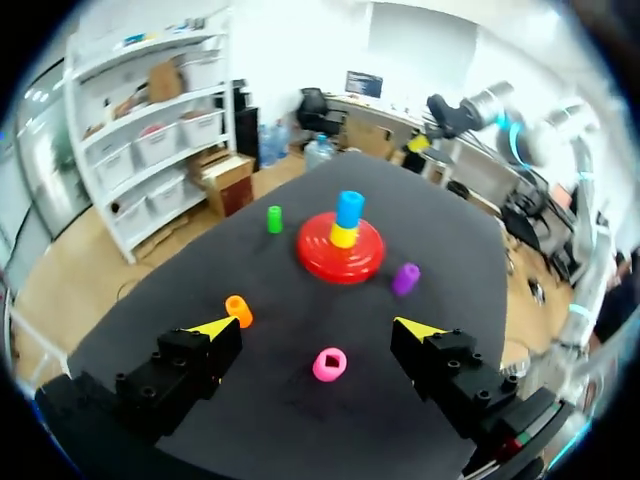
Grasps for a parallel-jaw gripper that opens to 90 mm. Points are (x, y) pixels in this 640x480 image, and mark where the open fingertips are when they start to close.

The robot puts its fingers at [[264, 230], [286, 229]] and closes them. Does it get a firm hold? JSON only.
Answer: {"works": false, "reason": "misses"}

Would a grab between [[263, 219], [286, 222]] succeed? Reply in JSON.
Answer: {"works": true}

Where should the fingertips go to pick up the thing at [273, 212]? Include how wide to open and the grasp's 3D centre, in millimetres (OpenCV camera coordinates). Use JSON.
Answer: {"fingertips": [[264, 222], [285, 220]], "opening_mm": 45, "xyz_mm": [-104, -46, 428]}

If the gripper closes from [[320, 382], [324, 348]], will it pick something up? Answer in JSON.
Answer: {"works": true}

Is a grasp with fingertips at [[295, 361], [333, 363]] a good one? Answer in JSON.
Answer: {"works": false, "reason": "finger_hits_object"}

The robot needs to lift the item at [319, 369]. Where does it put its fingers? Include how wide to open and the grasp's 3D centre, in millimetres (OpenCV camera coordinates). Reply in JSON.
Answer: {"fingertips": [[310, 356], [346, 378]], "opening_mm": 57, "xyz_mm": [4, 163, 243]}

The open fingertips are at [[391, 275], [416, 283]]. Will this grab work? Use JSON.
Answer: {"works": true}

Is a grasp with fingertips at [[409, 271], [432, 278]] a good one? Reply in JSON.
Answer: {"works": false, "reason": "slips"}

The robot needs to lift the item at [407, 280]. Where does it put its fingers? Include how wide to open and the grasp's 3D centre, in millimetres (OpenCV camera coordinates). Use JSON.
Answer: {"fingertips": [[392, 272], [416, 288]], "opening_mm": 54, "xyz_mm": [143, 66, 357]}

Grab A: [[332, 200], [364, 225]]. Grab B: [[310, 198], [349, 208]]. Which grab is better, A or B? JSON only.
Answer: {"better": "A", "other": "finger_hits_object"}

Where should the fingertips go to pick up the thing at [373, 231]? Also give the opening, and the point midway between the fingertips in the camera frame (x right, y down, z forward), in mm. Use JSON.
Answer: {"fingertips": [[330, 209], [365, 217]], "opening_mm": 62, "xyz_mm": [40, -52, 356]}

